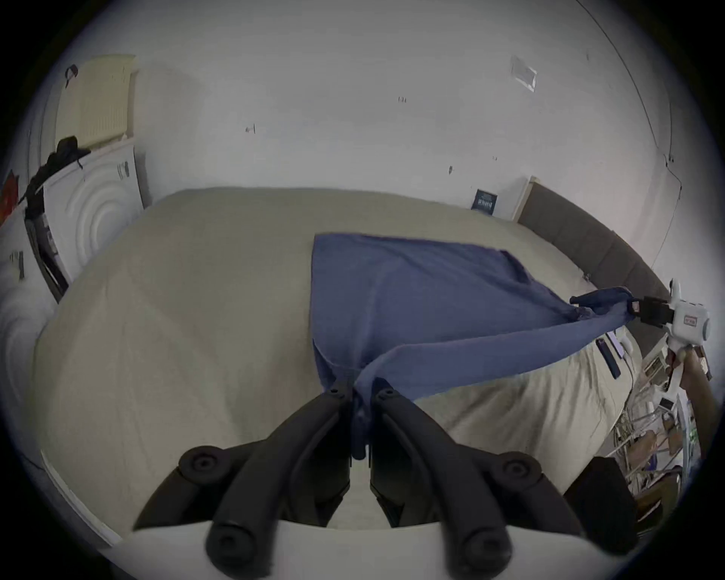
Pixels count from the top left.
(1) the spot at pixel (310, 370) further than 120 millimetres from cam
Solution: yes
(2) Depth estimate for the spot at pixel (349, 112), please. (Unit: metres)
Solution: 0.710 metres
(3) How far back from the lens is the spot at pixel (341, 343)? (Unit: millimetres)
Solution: 267 millimetres
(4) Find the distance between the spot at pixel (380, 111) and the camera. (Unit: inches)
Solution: 28.5 inches
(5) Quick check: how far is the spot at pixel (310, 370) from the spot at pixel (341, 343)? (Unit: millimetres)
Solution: 53 millimetres
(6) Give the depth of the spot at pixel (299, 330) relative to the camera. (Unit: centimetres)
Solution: 29.3 centimetres
